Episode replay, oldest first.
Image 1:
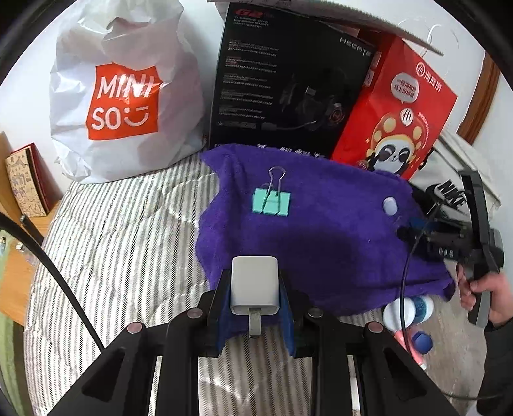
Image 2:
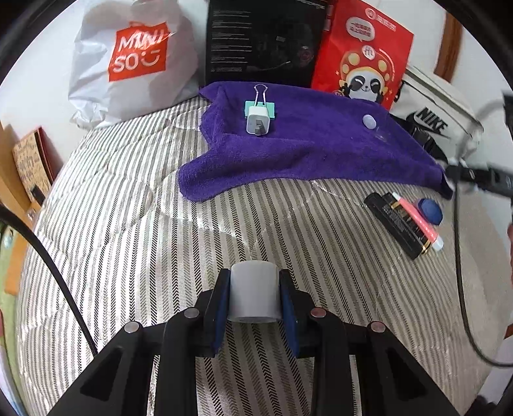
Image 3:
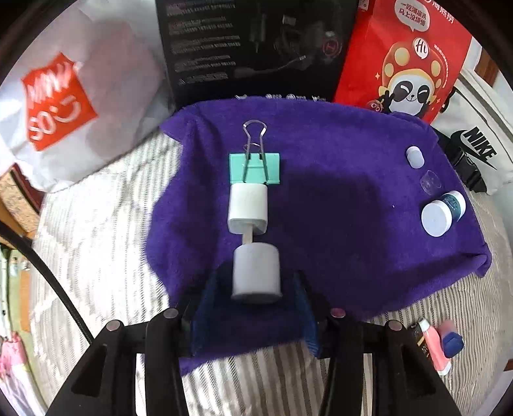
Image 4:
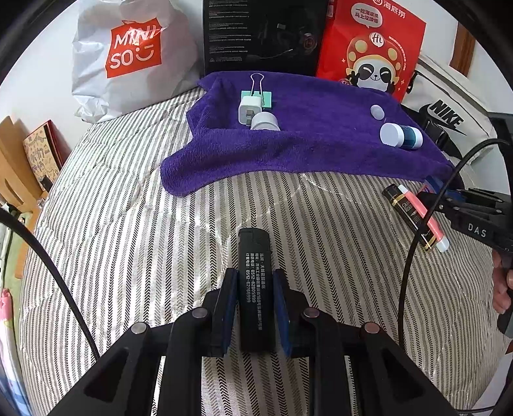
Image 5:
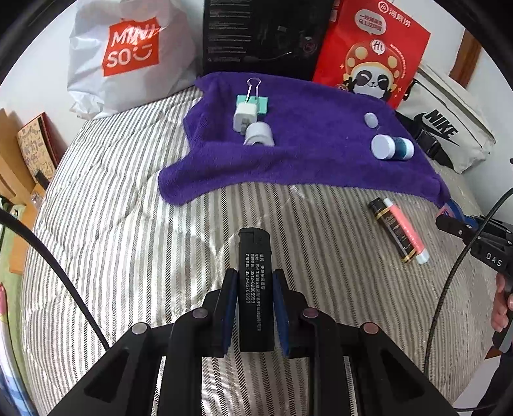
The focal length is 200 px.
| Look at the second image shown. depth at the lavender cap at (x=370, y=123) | 30.6 cm |
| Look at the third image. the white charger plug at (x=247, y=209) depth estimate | 12.9 cm |
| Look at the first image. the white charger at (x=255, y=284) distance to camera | 9.7 cm |
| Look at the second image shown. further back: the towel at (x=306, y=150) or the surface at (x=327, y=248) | The towel at (x=306, y=150) |
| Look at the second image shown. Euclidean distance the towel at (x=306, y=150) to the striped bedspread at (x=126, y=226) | 16.8 cm |
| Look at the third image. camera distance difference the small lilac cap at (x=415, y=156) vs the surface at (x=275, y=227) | 4.1 cm |
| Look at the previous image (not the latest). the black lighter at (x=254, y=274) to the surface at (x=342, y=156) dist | 13.3 cm |
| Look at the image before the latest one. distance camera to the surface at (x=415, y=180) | 19.6 cm |
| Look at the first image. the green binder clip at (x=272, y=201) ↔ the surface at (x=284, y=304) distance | 15.2 cm |
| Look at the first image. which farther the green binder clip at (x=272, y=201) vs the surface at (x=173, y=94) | The green binder clip at (x=272, y=201) |
